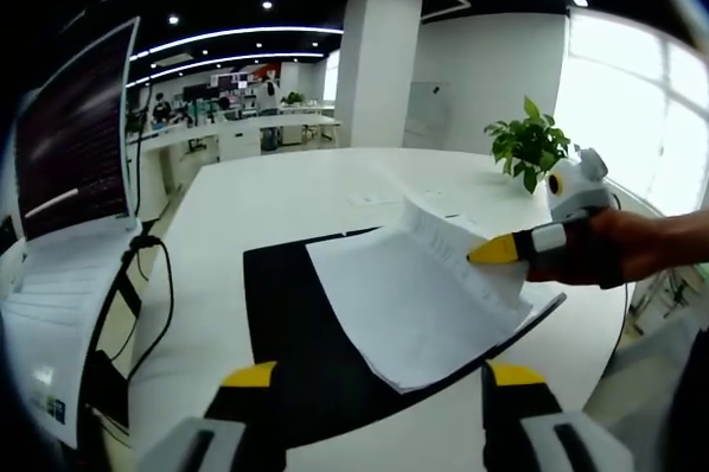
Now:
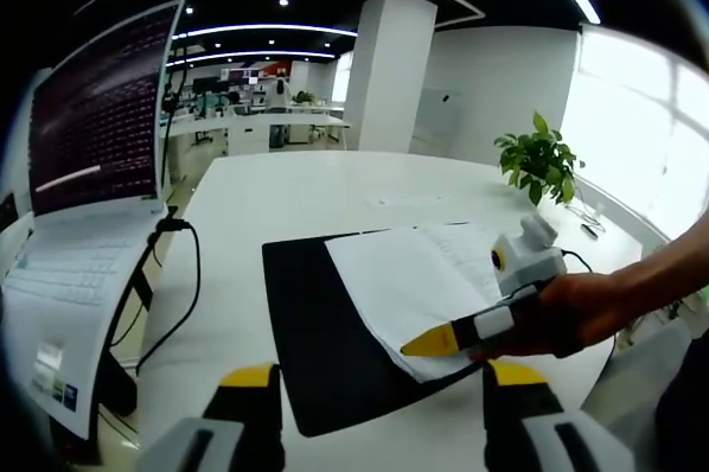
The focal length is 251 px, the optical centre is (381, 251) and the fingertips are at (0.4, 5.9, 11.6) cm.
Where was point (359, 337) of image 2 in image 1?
[339, 342]
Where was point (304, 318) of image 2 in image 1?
[282, 326]
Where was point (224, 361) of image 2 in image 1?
[206, 371]
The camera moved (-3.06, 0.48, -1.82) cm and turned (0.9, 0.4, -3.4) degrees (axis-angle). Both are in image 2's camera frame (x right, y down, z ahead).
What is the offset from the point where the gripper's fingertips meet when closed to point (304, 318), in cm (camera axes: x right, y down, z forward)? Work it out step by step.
Match in image 1: (282, 326)
Lens distortion: too large to triangulate
Depth ≈ 29.2 cm
Right of the camera ≈ -9.6 cm
Down from the camera ≈ 8.3 cm
From the fingertips = (right, down, depth) - fingertips = (-9.6, 8.3, 29.2) - (0.4, 5.9, 11.6) = (-10.0, 2.4, 17.6) cm
Is that point where the fingertips would close? no
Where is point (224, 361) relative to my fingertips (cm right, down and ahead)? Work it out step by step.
Match in image 1: (206, 371)
Lens distortion: too large to triangulate
Depth ≈ 21.6 cm
Right of the camera ≈ -17.2 cm
Down from the camera ≈ 12.0 cm
From the fingertips = (right, down, depth) - fingertips = (-17.2, 12.0, 21.6) - (0.4, 5.9, 11.6) = (-17.6, 6.1, 10.0) cm
Is that point where the fingertips would close? no
